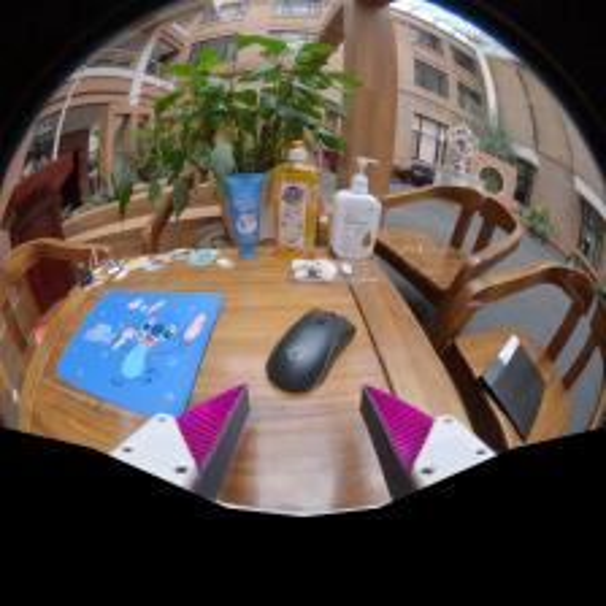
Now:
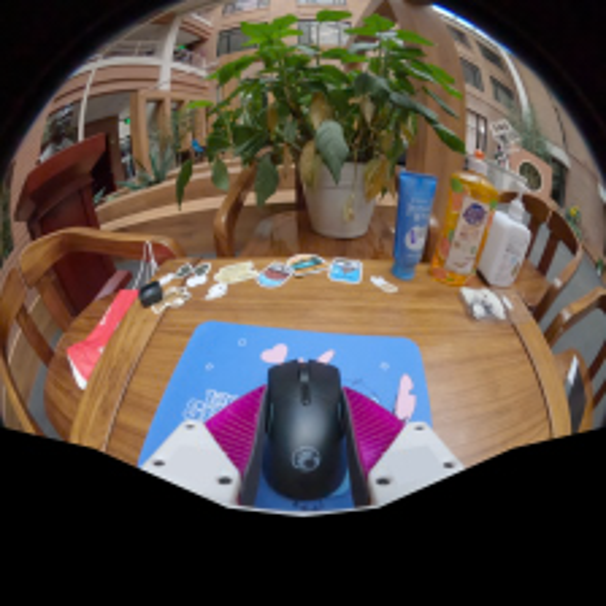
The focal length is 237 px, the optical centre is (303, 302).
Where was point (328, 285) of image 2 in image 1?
[186, 266]
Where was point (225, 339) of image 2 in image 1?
[115, 299]
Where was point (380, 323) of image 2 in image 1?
[205, 285]
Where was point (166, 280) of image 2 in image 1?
[97, 271]
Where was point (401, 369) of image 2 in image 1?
[202, 310]
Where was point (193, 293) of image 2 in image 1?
[109, 277]
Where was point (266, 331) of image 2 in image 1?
[136, 293]
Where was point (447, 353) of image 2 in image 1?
[249, 303]
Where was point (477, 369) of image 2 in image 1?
[274, 315]
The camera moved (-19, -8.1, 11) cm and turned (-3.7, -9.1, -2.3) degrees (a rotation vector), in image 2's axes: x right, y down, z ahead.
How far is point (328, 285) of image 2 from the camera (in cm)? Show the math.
Same point in image 1: (186, 266)
Lens distortion: too large to triangulate
Depth: about 32.8 cm
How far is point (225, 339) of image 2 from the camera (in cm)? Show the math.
Same point in image 1: (115, 299)
Lens distortion: too large to triangulate
Depth: about 25.4 cm
